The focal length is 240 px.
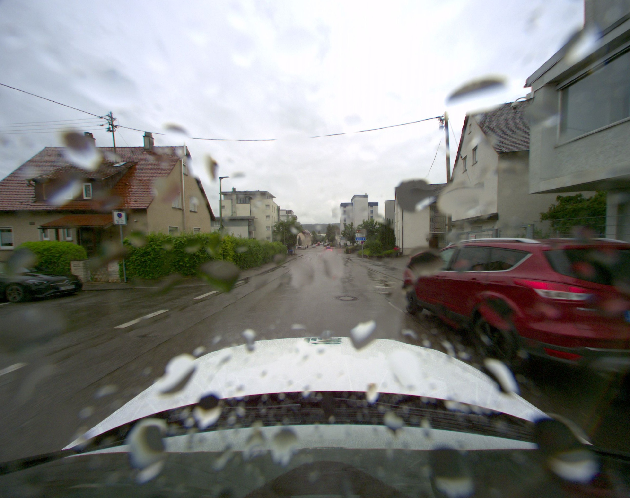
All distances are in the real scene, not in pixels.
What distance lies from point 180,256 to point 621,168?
16096mm

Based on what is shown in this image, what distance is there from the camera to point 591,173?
665 cm

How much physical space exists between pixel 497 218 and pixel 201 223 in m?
22.1

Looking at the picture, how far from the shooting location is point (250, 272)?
16.4 metres

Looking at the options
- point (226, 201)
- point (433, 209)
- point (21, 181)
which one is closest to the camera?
point (21, 181)

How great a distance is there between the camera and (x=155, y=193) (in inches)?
579

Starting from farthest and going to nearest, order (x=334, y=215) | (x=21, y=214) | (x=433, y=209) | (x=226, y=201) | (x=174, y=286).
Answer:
(x=226, y=201), (x=334, y=215), (x=433, y=209), (x=21, y=214), (x=174, y=286)

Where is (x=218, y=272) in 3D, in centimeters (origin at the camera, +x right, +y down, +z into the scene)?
(-642, 156, 1503)

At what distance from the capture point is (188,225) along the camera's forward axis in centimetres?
1880

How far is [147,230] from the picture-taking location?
46.9 feet

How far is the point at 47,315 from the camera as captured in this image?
6320 millimetres

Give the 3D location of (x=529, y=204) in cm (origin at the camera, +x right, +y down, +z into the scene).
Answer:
(1198, -243, 1347)

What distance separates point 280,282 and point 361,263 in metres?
14.7

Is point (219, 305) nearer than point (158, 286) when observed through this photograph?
Yes

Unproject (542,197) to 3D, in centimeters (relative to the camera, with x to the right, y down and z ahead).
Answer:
(1255, -277, 1328)

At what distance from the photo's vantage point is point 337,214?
3440 centimetres

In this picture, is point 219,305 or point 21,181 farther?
point 21,181

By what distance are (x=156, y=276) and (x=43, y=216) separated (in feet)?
31.2

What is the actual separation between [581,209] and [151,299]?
2041 cm

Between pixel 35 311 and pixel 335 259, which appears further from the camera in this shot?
pixel 335 259

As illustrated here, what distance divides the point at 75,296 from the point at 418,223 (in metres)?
31.4

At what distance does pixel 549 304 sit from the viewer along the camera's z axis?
93.4 inches

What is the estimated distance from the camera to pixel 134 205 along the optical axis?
1393 cm
